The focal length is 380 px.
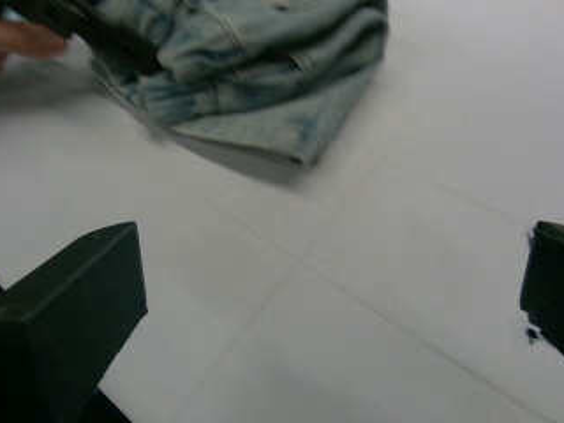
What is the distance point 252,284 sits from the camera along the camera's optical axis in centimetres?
20.8

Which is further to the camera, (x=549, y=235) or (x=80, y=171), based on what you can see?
(x=80, y=171)

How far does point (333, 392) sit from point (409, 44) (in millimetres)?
274

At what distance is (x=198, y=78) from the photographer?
248mm

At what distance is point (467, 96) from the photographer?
10.84 inches

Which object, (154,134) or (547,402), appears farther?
(154,134)

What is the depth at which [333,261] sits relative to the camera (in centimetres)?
21.2

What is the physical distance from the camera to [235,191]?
0.799 ft

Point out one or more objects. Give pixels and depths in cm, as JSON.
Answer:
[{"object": "garment", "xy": [258, 60], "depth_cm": 25.3}]

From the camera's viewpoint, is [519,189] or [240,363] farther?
[519,189]

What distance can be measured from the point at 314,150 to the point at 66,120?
0.195 metres

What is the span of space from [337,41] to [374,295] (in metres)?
0.166

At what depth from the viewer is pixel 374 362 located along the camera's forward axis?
18.1 cm

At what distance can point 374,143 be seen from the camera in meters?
0.257

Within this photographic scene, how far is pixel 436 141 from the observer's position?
253mm

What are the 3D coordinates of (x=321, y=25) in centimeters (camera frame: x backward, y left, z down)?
(-24.7, -2.6, -12.1)

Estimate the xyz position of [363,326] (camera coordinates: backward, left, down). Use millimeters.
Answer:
(-191, -41, 58)
